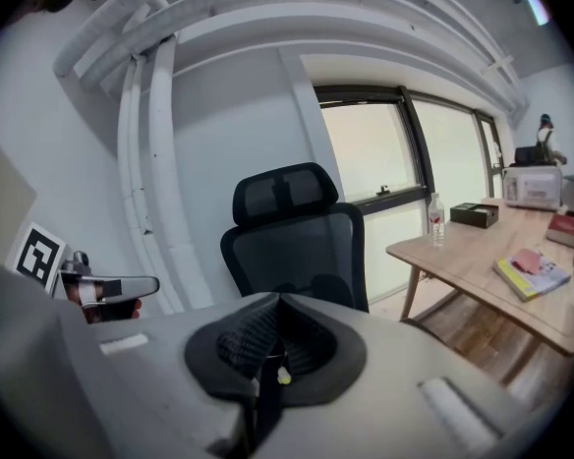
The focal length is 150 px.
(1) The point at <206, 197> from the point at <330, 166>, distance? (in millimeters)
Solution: 568 millimeters
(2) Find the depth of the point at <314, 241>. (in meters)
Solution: 0.522 meters
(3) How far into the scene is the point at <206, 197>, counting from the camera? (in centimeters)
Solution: 61.0 centimeters
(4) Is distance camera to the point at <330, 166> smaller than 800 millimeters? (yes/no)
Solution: yes
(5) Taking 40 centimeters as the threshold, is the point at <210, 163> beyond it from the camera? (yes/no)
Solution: yes
